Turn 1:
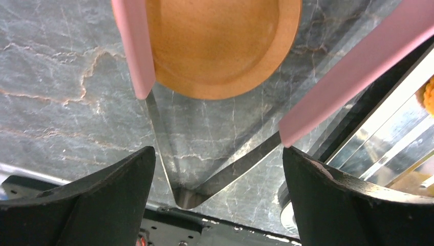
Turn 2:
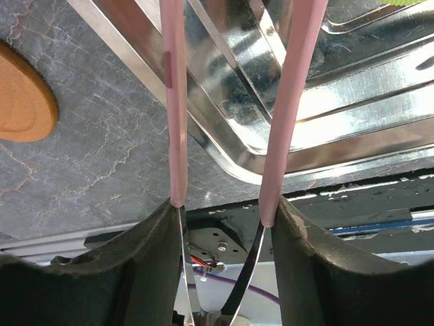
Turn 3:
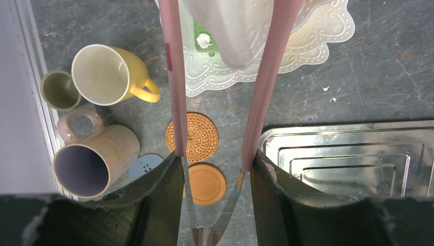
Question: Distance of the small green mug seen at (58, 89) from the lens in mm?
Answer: Roughly 376 millimetres.

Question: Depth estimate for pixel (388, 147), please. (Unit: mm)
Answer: Roughly 406 millimetres.

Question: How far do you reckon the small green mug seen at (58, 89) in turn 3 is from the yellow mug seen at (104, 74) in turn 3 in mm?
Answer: Roughly 105 millimetres.

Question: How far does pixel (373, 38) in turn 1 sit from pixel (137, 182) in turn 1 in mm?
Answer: Roughly 131 millimetres.

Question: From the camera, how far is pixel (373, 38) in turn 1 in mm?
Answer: Roughly 93 millimetres.

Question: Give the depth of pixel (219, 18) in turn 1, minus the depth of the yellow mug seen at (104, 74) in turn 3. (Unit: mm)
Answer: -238 millimetres.

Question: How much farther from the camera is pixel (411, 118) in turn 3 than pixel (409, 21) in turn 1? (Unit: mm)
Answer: 308 millimetres.

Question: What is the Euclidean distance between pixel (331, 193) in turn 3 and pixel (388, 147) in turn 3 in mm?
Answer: Roughly 134 millimetres.

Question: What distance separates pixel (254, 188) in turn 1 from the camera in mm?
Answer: Roughly 190 millimetres.

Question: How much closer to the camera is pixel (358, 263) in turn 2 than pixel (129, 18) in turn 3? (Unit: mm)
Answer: 307 millimetres.

